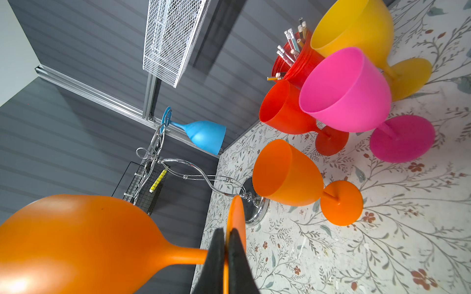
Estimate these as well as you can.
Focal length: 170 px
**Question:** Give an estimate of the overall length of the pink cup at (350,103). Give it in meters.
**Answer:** about 0.106m

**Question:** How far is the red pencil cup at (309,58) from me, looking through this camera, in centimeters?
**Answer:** about 31.9cm

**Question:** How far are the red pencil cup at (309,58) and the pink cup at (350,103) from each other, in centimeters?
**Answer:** about 18.2cm

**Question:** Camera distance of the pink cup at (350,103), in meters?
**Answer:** about 0.179m

